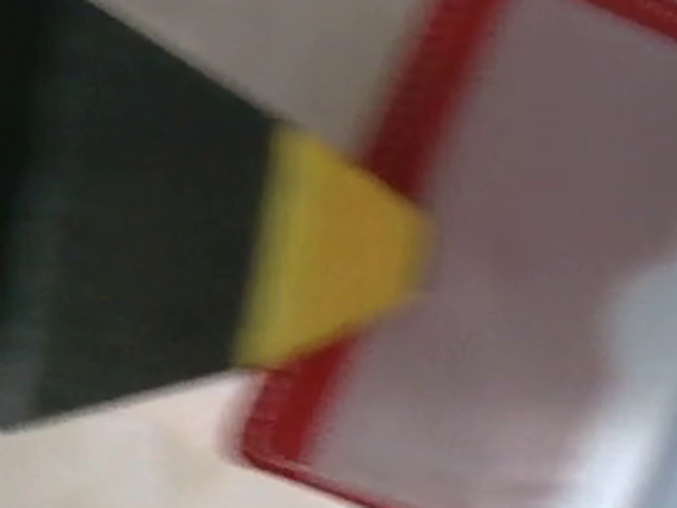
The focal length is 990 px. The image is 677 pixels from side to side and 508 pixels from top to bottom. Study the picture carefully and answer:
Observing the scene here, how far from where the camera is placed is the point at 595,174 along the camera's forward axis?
0.615 ft

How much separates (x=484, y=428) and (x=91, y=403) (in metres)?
0.09

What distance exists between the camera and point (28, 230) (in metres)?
0.13

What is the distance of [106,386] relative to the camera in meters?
0.14

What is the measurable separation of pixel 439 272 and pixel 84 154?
87 millimetres

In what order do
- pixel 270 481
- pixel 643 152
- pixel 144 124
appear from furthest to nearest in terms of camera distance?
pixel 270 481 > pixel 643 152 > pixel 144 124

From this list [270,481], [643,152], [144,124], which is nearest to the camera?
[144,124]

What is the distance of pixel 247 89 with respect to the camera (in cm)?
24.4

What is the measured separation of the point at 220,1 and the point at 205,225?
0.424ft

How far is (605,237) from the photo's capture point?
0.18m

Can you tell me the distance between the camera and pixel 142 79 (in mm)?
132

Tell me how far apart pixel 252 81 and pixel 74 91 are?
4.57 inches

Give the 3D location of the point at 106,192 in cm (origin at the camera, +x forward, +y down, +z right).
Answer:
(13.3, -0.8, -3.0)

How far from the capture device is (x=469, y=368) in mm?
196

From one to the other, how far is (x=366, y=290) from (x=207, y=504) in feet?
0.33

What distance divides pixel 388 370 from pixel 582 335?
0.134 ft

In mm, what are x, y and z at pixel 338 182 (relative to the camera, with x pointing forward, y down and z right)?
(147, -11, 0)

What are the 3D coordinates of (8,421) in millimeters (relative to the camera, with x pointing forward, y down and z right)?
(136, 22, -43)

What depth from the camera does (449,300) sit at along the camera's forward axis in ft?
0.65

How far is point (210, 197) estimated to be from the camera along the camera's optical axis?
0.450ft

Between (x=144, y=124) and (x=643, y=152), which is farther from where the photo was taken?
(x=643, y=152)

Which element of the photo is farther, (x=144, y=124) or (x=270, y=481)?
(x=270, y=481)
